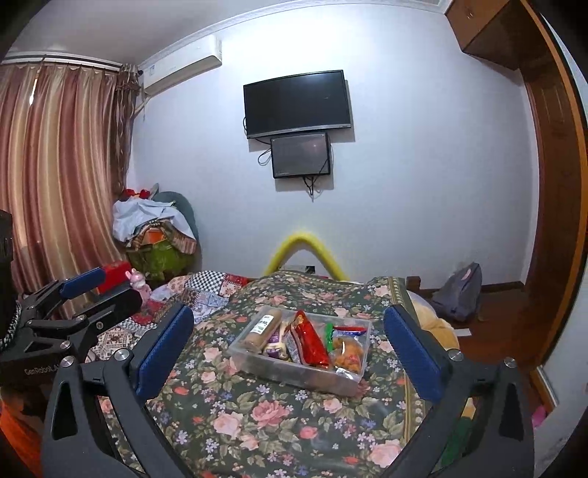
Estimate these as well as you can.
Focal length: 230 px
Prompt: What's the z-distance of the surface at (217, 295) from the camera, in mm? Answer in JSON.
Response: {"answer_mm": 1107}

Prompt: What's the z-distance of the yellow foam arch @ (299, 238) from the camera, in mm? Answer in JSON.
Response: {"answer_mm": 1636}

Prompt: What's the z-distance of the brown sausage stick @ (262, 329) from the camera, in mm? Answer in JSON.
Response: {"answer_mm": 418}

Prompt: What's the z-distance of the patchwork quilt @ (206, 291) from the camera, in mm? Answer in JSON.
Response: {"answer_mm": 1120}

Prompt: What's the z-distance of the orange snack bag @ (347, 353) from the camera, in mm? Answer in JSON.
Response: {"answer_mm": 333}

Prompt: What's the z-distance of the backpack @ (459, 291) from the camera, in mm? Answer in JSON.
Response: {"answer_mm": 1143}

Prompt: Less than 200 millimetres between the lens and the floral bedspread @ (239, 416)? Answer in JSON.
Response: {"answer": false}

